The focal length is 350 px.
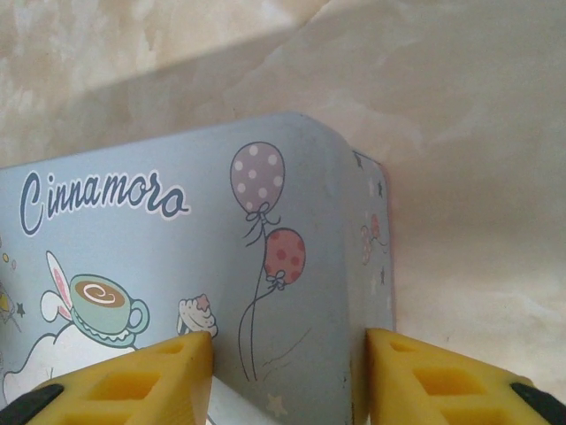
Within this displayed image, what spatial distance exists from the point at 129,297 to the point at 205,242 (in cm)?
3.4

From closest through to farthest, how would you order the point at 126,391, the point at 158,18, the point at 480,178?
the point at 126,391, the point at 480,178, the point at 158,18

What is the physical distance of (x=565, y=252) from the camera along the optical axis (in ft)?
0.382

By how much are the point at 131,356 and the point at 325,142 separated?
62 millimetres

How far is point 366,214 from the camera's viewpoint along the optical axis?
9.9 centimetres

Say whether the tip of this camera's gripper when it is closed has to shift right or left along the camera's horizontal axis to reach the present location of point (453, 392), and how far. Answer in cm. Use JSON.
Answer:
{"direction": "right", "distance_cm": 3.5}

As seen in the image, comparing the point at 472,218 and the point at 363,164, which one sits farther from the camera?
the point at 472,218

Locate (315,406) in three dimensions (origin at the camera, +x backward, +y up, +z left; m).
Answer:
(-0.078, -0.043, -0.007)

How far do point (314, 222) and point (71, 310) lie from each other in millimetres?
94

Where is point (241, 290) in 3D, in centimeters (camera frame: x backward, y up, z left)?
(-8.6, -1.8, 1.0)

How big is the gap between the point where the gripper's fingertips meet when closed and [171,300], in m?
0.034

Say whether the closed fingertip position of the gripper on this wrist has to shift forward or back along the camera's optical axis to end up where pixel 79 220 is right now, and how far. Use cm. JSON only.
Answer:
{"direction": "forward", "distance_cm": 2.0}

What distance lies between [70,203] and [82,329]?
0.139 ft

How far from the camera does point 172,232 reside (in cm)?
9.5

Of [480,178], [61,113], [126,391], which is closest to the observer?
[126,391]

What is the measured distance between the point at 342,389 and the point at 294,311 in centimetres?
1.9

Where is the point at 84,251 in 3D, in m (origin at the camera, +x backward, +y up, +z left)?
(-0.113, -0.012, 0.065)

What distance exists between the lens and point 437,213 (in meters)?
0.134

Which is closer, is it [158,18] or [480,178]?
[480,178]

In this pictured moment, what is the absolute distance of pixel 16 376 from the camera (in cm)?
13.8

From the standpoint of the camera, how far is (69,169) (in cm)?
11.5

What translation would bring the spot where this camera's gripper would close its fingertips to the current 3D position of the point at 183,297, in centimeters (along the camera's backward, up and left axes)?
(-0.1, 1.3, 2.8)

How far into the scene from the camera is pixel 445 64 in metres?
0.131

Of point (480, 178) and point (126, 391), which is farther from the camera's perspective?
point (480, 178)

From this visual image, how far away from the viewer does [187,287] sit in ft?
0.307

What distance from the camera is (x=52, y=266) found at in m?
0.121
